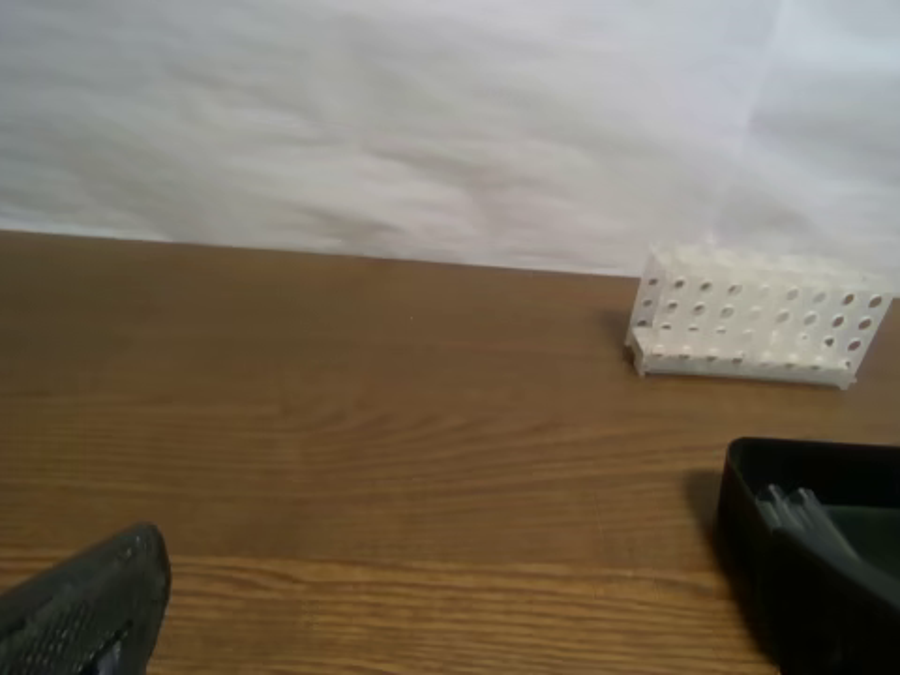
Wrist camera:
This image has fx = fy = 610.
The white rack at (741,315) lies ahead of the gripper tips, along the gripper axis, by 0.357 m.
With respect to the fingers, the white rack at (741,315) is located on the right.
